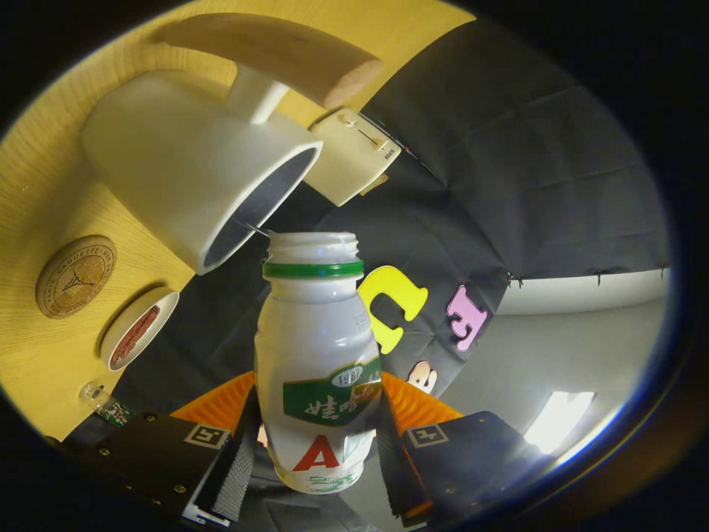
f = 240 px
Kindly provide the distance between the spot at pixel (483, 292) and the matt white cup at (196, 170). 163.3 centimeters.
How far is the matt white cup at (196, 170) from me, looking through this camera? 4.3 centimeters.
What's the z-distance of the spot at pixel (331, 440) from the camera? 7.9 centimeters.
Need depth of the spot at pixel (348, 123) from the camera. 39.8 centimeters.
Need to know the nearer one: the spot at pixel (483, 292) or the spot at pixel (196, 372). The spot at pixel (196, 372).
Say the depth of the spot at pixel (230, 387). 9.5 centimeters.
